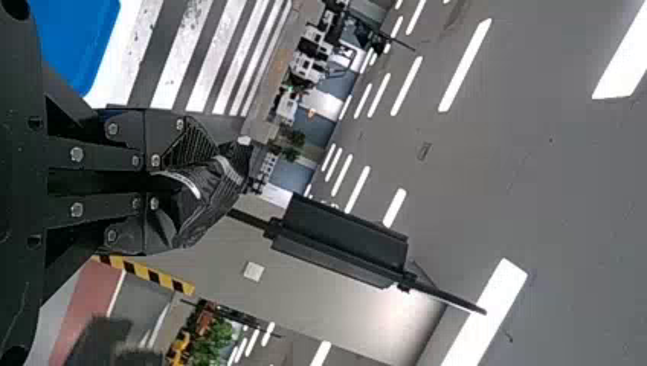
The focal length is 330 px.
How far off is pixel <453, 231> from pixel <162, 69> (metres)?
2.65 m
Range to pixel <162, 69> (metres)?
2.26 m
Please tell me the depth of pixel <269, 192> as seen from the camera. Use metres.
11.77 m
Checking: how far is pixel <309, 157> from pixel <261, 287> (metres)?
9.58 m
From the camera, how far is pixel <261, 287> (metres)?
2.42 m
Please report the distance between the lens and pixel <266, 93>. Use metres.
6.54 m
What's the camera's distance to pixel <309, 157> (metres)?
11.86 m
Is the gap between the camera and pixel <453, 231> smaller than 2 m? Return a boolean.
False
